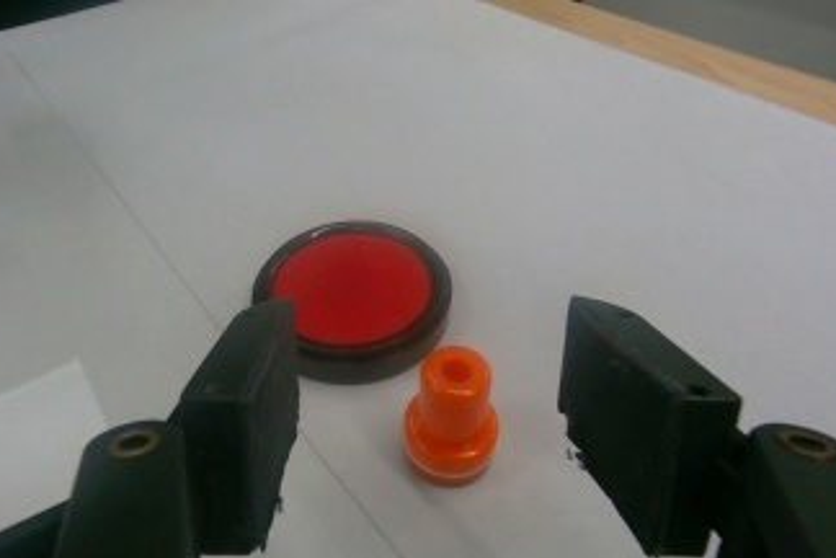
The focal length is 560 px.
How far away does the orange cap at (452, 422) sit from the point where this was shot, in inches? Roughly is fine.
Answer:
Approximately 6 inches.
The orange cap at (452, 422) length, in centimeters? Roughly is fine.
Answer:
Approximately 4 centimeters.
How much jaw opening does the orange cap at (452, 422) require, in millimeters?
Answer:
Approximately 24 millimeters.
